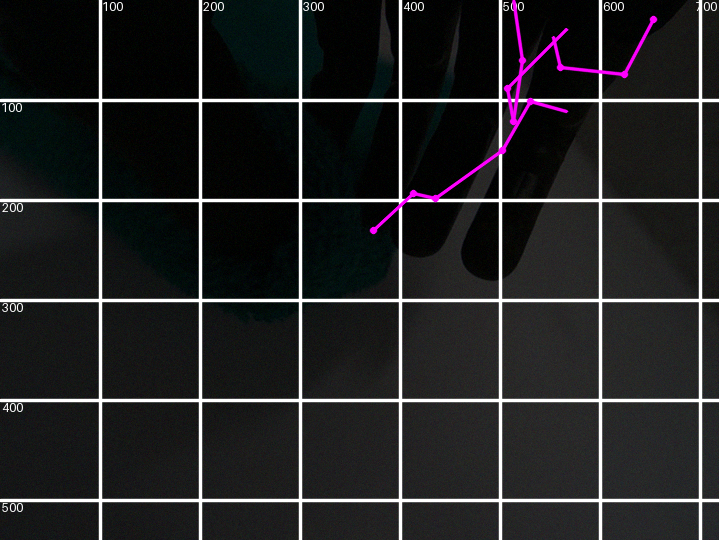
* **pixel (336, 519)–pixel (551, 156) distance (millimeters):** 116
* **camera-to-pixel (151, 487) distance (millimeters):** 103
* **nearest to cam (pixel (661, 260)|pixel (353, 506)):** pixel (353, 506)
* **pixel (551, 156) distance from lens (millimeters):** 117
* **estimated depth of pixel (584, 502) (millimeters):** 192
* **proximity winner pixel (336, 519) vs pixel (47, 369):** pixel (47, 369)
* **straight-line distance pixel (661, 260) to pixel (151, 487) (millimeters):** 596
